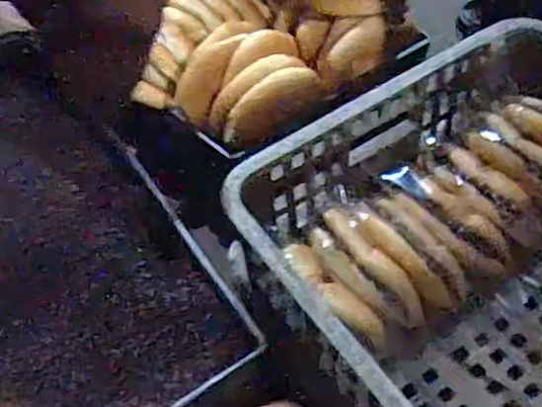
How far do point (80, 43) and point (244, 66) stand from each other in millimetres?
197

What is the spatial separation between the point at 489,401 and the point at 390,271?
0.478 ft

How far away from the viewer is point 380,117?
0.674m

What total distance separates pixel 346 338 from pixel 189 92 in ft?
1.371

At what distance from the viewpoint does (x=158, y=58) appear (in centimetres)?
82.7

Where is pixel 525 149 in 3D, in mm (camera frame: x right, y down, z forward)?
(261, -55, 686)

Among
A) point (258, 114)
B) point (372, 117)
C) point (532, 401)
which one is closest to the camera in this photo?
point (532, 401)

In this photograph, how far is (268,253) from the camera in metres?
0.549

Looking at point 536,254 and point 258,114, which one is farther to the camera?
point 258,114

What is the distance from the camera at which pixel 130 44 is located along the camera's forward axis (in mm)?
779

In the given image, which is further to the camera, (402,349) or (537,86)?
(537,86)

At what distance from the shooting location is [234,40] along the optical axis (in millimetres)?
807

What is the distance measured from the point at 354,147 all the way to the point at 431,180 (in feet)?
0.285

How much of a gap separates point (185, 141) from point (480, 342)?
405mm

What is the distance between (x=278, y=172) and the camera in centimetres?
62.4

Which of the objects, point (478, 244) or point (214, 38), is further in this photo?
point (214, 38)

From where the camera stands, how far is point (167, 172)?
2.592ft

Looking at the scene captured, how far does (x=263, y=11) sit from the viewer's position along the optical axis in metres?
0.900

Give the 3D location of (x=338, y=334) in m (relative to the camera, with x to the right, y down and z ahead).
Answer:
(0.051, 0.100, 0.504)

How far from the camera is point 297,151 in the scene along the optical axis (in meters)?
0.626

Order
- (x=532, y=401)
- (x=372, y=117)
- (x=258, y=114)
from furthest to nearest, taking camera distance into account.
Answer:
(x=258, y=114), (x=372, y=117), (x=532, y=401)

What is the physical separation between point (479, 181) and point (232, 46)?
13.18 inches

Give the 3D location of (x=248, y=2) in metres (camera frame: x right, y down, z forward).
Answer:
(-0.031, -0.277, 0.898)
